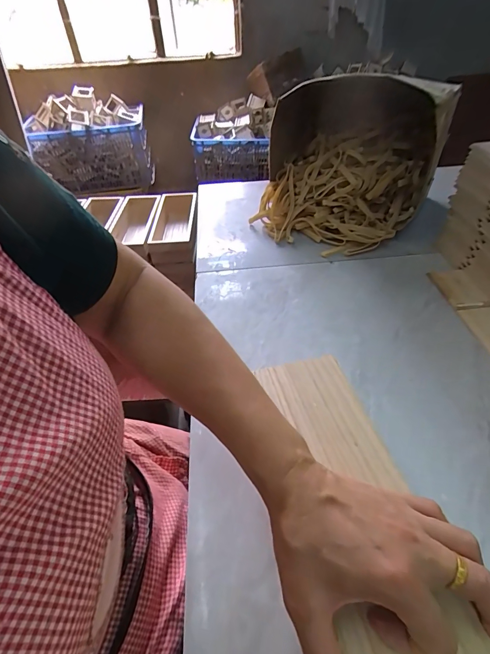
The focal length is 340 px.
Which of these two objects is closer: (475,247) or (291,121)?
(475,247)

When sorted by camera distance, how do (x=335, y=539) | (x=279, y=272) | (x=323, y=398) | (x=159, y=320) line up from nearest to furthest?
(x=335, y=539) < (x=159, y=320) < (x=323, y=398) < (x=279, y=272)

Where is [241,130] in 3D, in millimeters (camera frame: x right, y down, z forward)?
(-17, -1046, 1824)

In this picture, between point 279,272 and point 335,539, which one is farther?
point 279,272

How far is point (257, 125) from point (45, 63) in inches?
47.65

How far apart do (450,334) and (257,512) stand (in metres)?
0.36

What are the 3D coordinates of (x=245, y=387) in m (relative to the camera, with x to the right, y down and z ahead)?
(0.001, 0.047, 0.267)

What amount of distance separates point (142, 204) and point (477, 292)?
36.00 inches

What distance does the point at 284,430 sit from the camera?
25.3 centimetres

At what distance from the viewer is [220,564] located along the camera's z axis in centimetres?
30.0

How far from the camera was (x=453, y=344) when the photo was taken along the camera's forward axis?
1.553 feet

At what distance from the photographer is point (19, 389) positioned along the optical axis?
0.16 m

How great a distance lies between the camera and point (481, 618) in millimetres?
210

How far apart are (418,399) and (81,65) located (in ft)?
7.88

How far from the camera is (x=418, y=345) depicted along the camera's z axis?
47.5 centimetres

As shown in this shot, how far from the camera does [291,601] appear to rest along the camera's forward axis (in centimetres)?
20.6

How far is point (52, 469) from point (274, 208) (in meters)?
0.68

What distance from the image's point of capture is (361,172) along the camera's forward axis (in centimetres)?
67.1

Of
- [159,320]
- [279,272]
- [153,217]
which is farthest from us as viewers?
[153,217]

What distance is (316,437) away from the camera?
31.7cm

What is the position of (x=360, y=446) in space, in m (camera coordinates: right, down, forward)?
(0.104, 0.108, 0.310)

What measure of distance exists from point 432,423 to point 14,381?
408 millimetres
